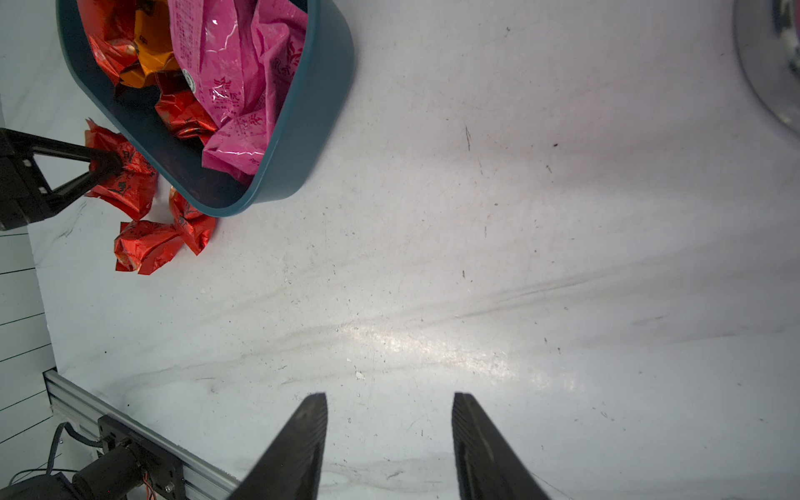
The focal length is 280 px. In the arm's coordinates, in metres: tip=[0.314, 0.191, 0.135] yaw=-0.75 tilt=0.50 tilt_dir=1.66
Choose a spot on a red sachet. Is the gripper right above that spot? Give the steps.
Red sachet: at (148, 243)
Where the gripper would land: (455, 303)
Gap right in the image ≈ -0.289 m
Gap up in the image ≈ 0.030 m
Image right, in the arm's axes = (cos(yaw), sin(yaw)) = (cos(-0.75), sin(-0.75)) = (0.732, -0.682)
Image up, in the arm's axes = (-sin(yaw), cos(yaw)) = (0.682, 0.732)
Move = gap right · image right + gap up · image up = -0.289 · (0.732, -0.682) + 0.030 · (0.682, 0.732) = (-0.191, 0.219) m
Target = tip + move = (0.314, 0.191) + (-0.191, 0.219) = (0.123, 0.410) m
Length of the move = √((-0.191)² + 0.219²) = 0.291 m
Lined up (within 0.02 m)? 0.291 ≥ 0.02, so no
